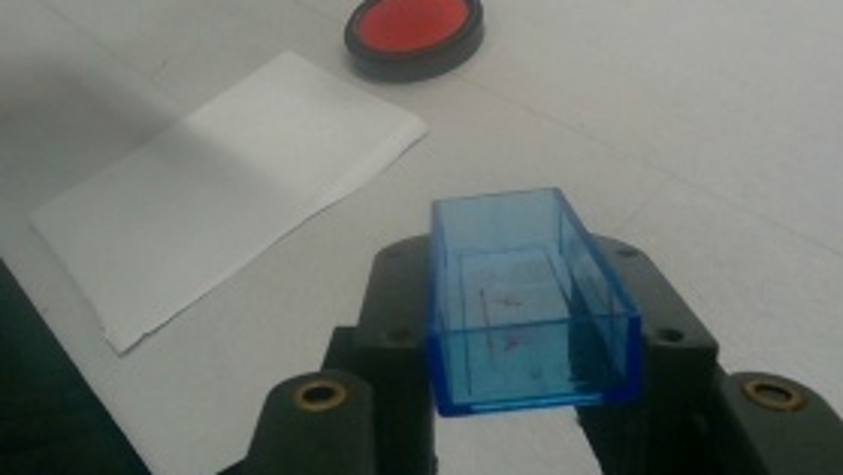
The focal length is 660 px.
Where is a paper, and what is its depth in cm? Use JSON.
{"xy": [173, 216], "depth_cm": 28.0}
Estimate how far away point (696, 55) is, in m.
0.286
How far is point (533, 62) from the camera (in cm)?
30.2
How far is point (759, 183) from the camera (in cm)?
23.7
